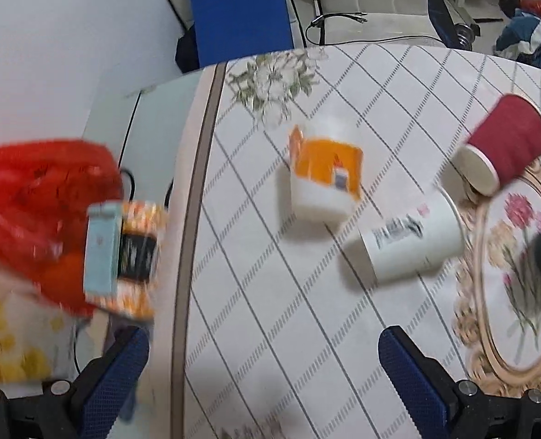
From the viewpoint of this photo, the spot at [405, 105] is 32 cm away.
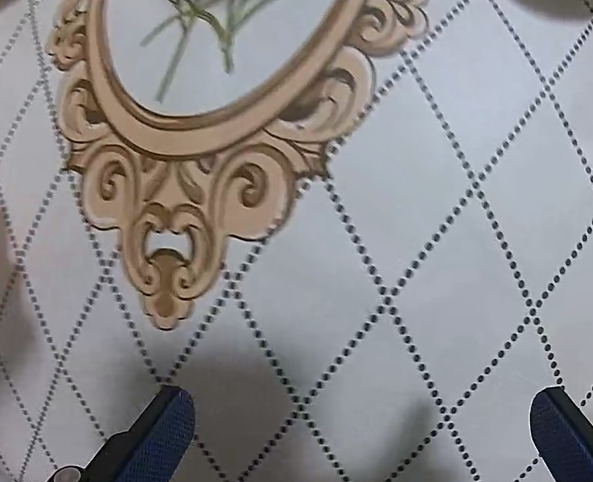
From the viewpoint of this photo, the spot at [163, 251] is 19 cm away.
